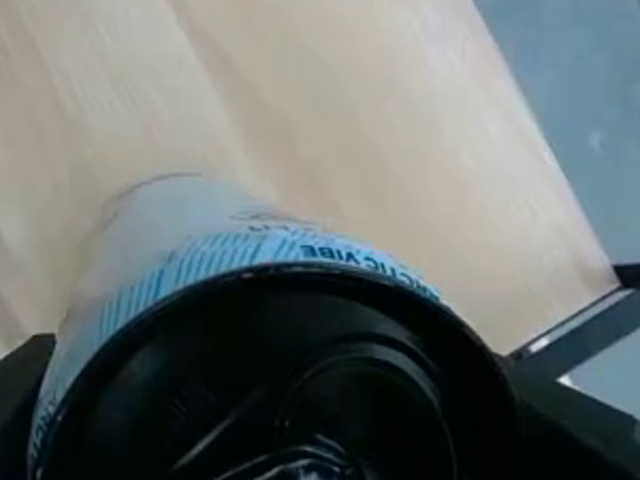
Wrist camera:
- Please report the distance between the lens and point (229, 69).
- 0.25 metres
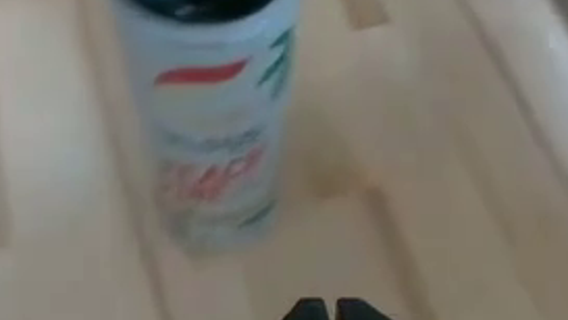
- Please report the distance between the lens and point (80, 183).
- 0.33 metres
